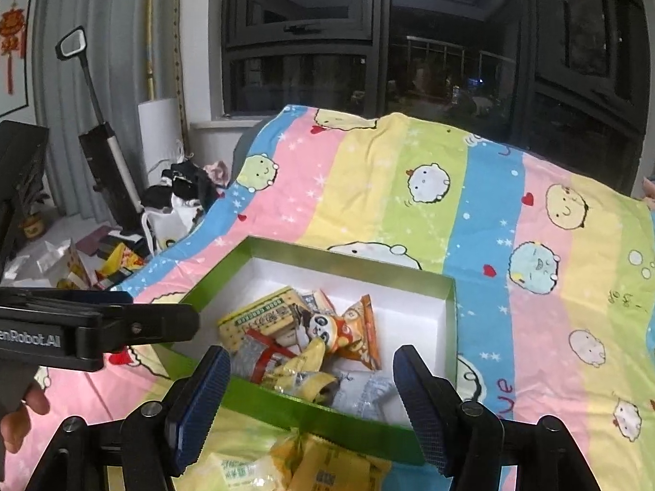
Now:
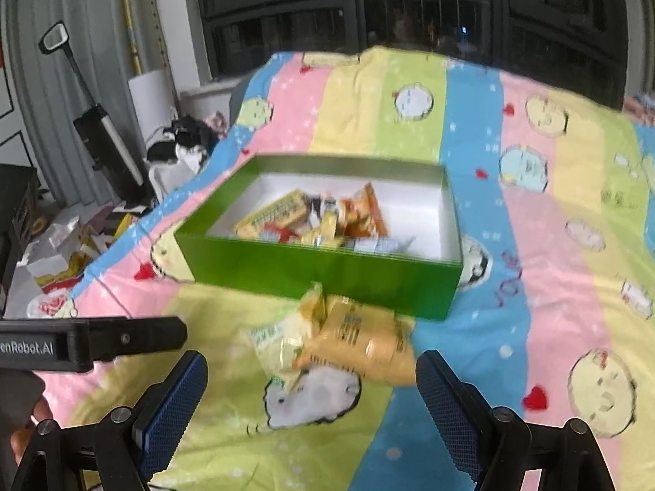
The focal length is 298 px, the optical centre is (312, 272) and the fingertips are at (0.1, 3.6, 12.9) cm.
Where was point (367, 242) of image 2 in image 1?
[355, 378]
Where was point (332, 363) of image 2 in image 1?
out of view
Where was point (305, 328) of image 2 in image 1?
[275, 476]
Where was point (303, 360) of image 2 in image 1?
out of view
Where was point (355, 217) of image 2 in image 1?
[346, 341]
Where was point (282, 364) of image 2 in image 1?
out of view
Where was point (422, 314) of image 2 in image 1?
[400, 460]
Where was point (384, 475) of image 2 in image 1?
out of view
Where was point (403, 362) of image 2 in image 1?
out of view
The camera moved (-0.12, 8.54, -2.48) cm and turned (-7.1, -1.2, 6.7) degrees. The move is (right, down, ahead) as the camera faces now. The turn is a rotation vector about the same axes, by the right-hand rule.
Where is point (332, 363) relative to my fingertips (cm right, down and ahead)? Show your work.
Match in image 1: out of view, so can't triangulate
Estimated depth ≈ 19.5 cm
Right of the camera ≈ 1.3 cm
Down from the camera ≈ 6.2 cm
Offset = (right, down, depth) - fingertips = (1.3, 6.2, 19.5) - (0.1, 3.6, 12.9) = (1.2, 2.6, 6.6) cm
Is that point where the fingertips would close? no
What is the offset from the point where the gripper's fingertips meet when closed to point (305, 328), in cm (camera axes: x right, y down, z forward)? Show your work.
Match in image 1: (275, 476)
Lens distortion: too large to triangulate
Estimated depth ≈ 22.1 cm
Right of the camera = (x - centre x) × depth / focal length = (305 - 312) × 22.1 / 298 = -0.5 cm
Down from the camera = (y - centre y) × depth / focal length = (328 - 272) × 22.1 / 298 = 4.2 cm
Offset = (right, down, depth) - fingertips = (-0.5, 4.2, 22.1) - (0.1, 3.6, 12.9) = (-0.6, 0.6, 9.2) cm
Is that point where the fingertips would close? no
